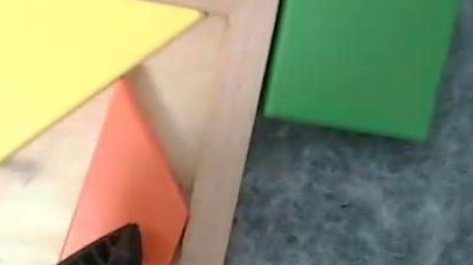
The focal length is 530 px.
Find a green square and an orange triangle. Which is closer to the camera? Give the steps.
Green square: pixel (362, 43), depth ≈ 11.3 cm
Orange triangle: pixel (135, 187), depth ≈ 13.5 cm
Depths: 11.3 < 13.5
Answer: green square
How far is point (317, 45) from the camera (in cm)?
11.4
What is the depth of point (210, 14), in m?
0.123
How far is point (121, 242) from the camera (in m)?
0.118
